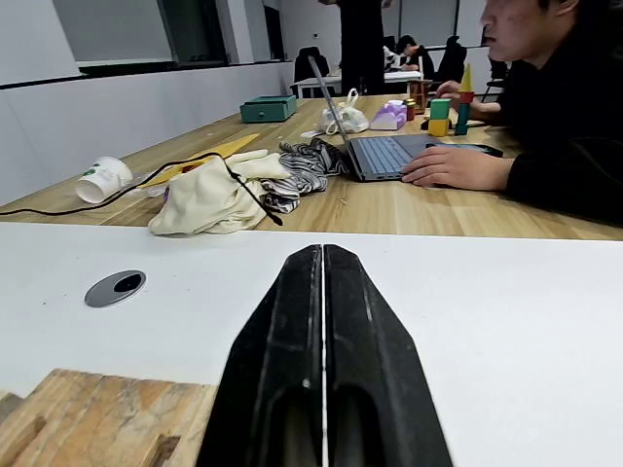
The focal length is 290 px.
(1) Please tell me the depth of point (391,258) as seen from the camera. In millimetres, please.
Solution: About 348 millimetres.
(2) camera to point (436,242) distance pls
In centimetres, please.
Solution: I'd estimate 37.0 centimetres.
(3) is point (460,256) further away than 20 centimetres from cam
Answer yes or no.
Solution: yes
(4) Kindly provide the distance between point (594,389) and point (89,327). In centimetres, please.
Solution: Close to 42.0 centimetres.
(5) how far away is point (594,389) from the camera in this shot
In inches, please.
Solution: Close to 7.8 inches.
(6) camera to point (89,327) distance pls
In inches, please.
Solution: That's 11.3 inches.
